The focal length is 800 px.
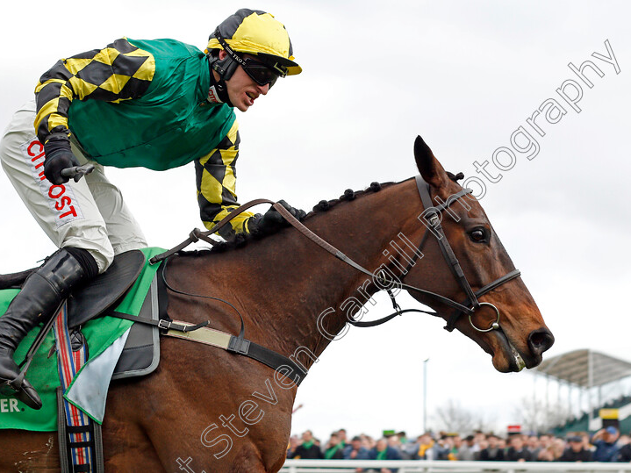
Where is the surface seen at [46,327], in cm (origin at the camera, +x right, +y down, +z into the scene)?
(-132, 45, 394)

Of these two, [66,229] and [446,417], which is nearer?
[66,229]

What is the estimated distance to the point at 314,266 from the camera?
4306 mm

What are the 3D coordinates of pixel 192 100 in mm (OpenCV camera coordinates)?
(-688, -762, 4495)

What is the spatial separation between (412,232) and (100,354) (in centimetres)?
175

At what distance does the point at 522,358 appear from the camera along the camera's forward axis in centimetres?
422

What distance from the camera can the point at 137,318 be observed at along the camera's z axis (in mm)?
3992

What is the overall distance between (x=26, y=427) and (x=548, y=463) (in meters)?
8.75

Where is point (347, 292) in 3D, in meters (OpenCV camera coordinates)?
(0.18, 0.30, 4.31)

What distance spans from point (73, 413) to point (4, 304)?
0.68 meters

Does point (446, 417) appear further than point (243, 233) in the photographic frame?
Yes

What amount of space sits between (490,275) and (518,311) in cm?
24

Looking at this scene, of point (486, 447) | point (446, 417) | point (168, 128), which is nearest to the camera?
point (168, 128)

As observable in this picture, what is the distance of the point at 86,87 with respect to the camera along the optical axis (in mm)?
4180

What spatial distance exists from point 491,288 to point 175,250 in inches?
67.4

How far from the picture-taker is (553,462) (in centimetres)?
1134

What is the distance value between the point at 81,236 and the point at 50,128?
57cm

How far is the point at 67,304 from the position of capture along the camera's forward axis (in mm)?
4068

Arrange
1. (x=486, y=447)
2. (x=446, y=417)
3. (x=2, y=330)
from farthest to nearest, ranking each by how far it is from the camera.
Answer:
(x=446, y=417)
(x=486, y=447)
(x=2, y=330)

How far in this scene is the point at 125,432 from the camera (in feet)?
12.6

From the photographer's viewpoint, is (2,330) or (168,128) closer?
(2,330)

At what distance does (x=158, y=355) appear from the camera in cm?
389

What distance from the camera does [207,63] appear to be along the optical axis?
450 centimetres
